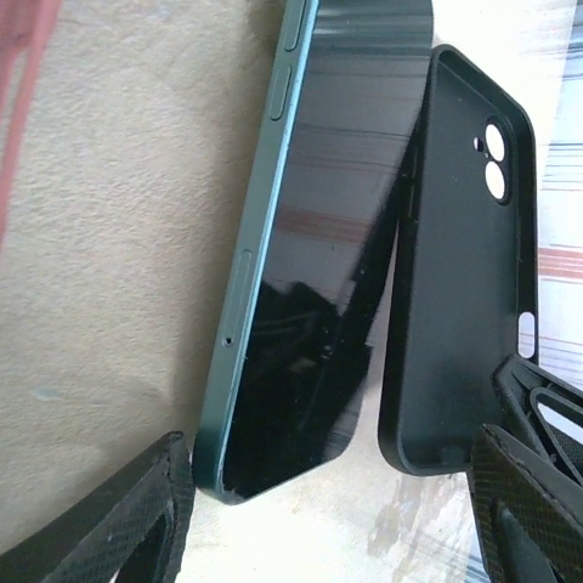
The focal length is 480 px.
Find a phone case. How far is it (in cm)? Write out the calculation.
Position in the image: (465, 267)
Edges: (450, 471), (485, 74)
Apparent span = √((485 - 450)² + (471 - 74)²) = 399 px
True span ≈ 15.4 cm
Distance = focal length · true span / apparent span = 480 · 15.4 / 399 = 18.5 cm
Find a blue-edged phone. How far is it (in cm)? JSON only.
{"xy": [289, 363], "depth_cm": 11.1}
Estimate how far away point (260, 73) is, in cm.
10.6
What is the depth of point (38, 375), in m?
0.075
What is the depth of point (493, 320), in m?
0.207
